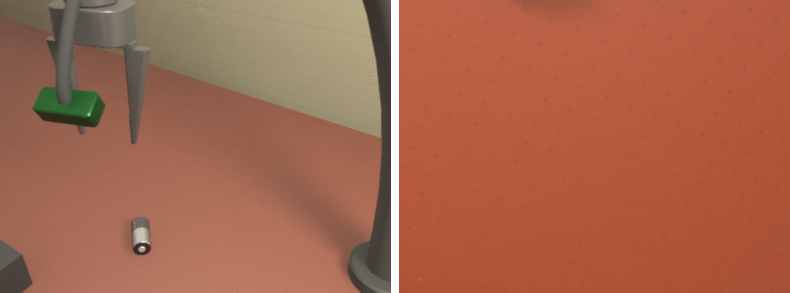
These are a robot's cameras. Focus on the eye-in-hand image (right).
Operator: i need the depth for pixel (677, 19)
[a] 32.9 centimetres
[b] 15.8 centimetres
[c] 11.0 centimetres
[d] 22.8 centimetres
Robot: [d]
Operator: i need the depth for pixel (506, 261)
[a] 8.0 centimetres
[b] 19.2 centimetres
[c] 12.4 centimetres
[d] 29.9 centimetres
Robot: [d]
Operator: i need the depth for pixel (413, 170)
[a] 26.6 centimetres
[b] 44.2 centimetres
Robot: [a]
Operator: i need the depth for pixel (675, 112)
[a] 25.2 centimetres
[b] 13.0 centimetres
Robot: [a]
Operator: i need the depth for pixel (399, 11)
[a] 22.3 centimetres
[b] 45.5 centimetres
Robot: [a]
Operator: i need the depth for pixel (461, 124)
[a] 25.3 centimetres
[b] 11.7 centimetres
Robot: [a]
